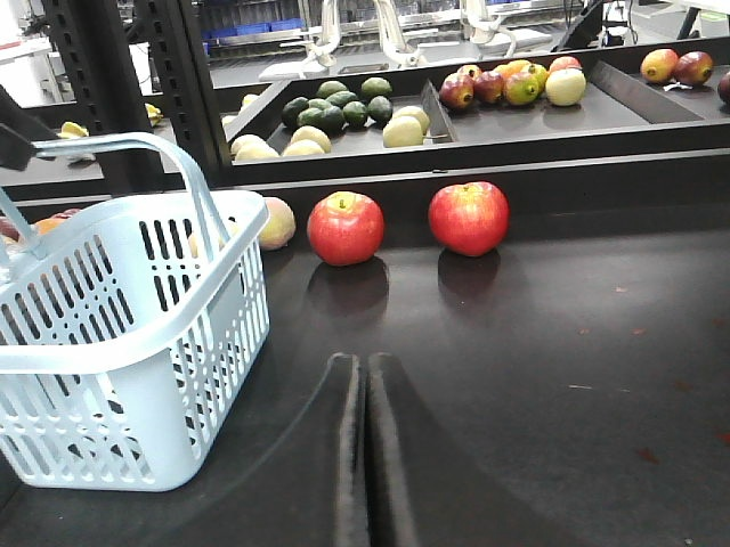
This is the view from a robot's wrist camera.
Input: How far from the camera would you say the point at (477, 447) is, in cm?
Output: 43.5 centimetres
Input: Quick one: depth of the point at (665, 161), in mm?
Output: 737 millimetres
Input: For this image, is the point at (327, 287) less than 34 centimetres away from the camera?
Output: no
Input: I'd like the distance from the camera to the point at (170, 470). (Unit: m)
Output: 0.418 metres
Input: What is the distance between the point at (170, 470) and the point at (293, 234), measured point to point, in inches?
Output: 16.9 inches
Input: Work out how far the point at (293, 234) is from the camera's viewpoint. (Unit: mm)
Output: 801 millimetres
